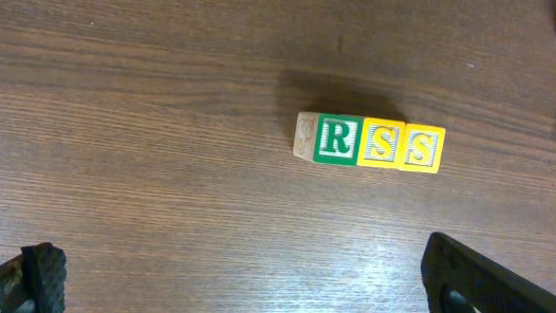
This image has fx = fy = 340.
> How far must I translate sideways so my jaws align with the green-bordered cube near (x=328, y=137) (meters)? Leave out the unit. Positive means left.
-0.057
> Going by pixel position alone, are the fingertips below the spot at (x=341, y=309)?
no
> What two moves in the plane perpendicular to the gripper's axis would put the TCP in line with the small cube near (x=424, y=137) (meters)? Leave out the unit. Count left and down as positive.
[-0.124, 0.023]
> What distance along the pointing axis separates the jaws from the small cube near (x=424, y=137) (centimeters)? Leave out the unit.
12.8
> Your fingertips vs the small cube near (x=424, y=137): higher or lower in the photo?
lower
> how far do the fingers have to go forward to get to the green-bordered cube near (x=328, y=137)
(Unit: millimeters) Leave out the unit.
114
